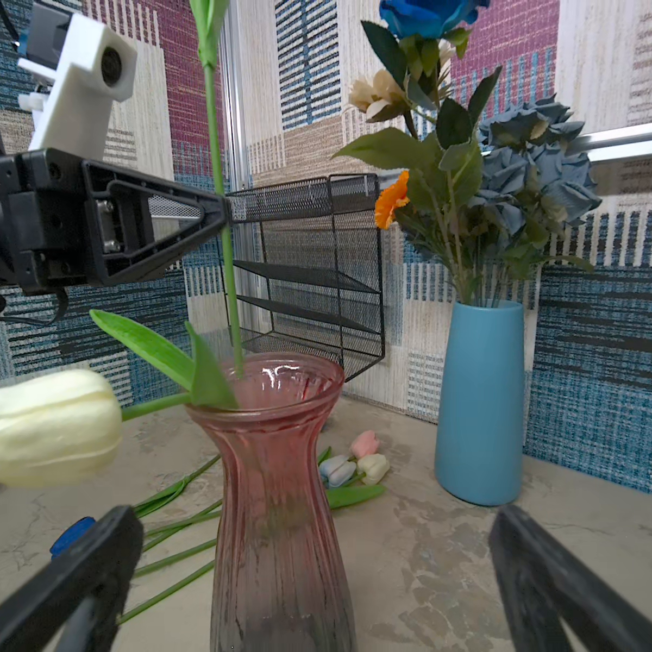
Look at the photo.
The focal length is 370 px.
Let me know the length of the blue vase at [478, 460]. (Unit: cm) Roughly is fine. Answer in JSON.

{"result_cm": 21}

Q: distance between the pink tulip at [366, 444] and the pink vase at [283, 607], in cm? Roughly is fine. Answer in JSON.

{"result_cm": 30}

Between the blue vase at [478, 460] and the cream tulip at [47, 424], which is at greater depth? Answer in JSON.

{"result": "blue vase"}

